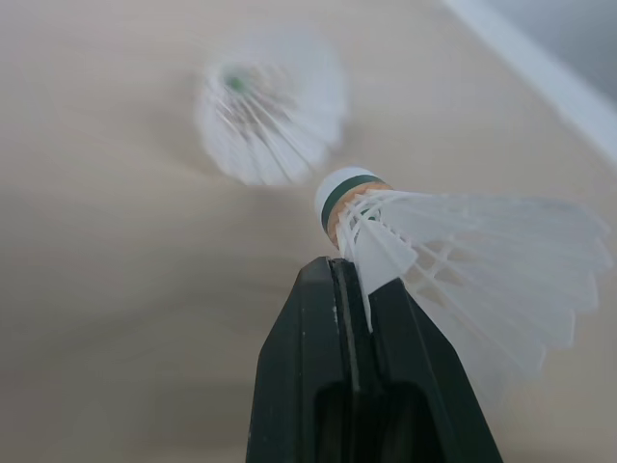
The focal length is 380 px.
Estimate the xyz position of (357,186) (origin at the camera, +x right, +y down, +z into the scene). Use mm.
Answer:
(14, -13, 110)

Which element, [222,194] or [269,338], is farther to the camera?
[222,194]

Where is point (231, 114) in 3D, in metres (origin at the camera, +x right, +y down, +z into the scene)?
(-0.039, -0.060, 0.191)

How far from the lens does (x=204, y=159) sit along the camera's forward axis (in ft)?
0.531

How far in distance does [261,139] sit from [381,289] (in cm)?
12.8

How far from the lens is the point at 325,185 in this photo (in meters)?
0.120

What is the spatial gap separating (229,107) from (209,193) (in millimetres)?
68

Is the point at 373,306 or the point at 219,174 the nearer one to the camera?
the point at 373,306

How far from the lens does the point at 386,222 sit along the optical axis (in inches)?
4.04

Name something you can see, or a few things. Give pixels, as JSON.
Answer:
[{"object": "pinched shuttlecock", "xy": [463, 241]}]

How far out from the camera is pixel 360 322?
6.6cm

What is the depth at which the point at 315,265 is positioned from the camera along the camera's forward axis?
81 millimetres

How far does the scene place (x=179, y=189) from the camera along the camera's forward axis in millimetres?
146

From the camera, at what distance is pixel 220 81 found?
21.1cm

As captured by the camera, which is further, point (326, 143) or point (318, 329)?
point (326, 143)

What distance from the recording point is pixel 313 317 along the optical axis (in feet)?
0.214

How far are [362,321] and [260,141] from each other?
0.132m

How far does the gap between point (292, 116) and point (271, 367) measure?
0.536 feet
